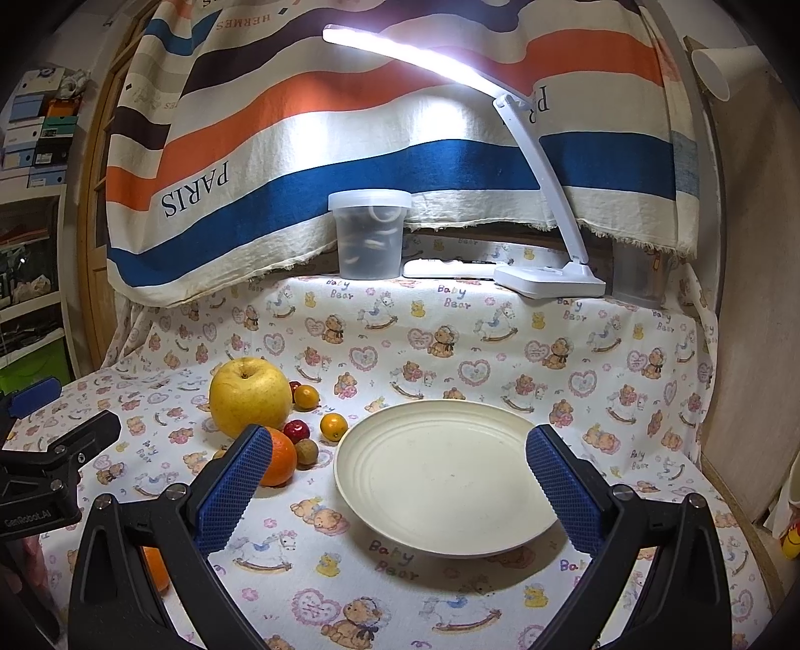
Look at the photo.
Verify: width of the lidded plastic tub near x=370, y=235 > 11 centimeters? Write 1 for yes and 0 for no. 0
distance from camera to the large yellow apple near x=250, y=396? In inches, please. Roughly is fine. About 10 inches.
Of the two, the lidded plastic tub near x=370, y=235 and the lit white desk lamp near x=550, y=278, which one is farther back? The lidded plastic tub.
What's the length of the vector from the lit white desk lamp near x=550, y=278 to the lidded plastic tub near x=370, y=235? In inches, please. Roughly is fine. About 8 inches.
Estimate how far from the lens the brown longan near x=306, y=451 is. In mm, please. About 248 millimeters.
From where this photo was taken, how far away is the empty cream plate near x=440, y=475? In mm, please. About 240 millimeters.
